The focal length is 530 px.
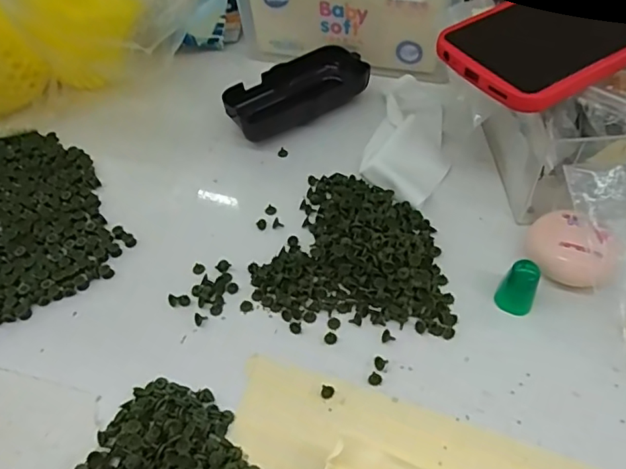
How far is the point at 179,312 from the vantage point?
0.30m

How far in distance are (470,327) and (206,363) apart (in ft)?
0.47

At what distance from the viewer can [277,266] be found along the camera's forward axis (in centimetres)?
31.1

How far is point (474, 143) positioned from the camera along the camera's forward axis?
376mm

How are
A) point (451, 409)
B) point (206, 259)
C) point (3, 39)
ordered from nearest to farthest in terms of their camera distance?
1. point (451, 409)
2. point (206, 259)
3. point (3, 39)

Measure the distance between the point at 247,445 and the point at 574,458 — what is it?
154mm

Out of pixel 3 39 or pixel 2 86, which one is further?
pixel 2 86

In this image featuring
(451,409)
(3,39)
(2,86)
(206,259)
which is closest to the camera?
(451,409)

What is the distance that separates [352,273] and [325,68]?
0.19 meters

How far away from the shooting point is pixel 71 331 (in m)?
0.30

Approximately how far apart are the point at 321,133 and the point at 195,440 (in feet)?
0.75

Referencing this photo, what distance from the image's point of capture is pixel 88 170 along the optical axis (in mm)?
378

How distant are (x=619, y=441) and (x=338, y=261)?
0.539ft

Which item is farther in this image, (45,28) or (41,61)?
(41,61)

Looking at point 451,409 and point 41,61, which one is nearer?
point 451,409

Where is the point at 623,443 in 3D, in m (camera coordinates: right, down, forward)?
(0.146, 0.098, 0.248)

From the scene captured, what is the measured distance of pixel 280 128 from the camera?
392 millimetres

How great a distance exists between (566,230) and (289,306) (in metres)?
0.16

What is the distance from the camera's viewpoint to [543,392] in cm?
26.5

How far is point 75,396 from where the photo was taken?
275mm

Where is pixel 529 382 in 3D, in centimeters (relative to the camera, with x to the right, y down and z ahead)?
(11.0, 7.5, 26.9)

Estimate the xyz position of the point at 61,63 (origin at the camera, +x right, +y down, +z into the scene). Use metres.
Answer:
(-0.186, -0.127, 0.391)

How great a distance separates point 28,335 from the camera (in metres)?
0.30
